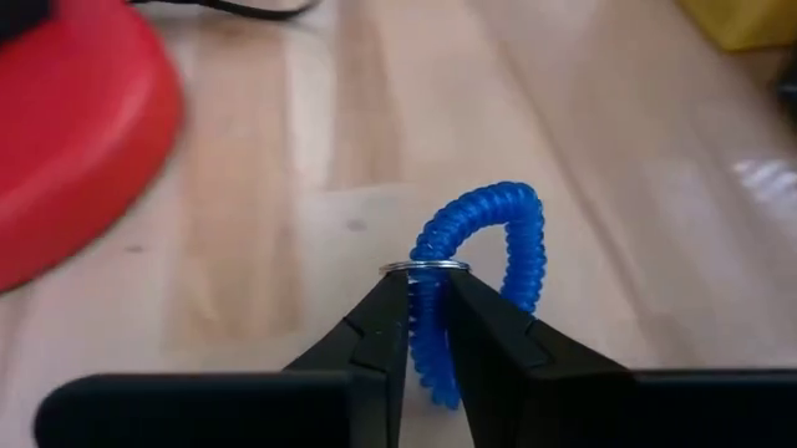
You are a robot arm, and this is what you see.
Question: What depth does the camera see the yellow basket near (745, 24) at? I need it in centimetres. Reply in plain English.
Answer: Looking through the camera, the yellow basket near (745, 24) is about 16.3 centimeters away.

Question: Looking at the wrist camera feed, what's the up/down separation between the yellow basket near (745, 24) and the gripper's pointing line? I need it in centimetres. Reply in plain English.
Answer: Relative to where the jaws point in the wrist view, the yellow basket near (745, 24) is 7.3 centimeters up.

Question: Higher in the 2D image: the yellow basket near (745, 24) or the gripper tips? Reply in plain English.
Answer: In the 2D image, the yellow basket near (745, 24) appears higher than the gripper tips.

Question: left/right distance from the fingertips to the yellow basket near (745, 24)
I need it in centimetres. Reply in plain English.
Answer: The arm's lateral step to align the jaws with the yellow basket near (745, 24) is 13.1 centimeters right.

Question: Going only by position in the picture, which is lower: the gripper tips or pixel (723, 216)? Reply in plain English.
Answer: In the picture, the gripper tips appear lower than pixel (723, 216).

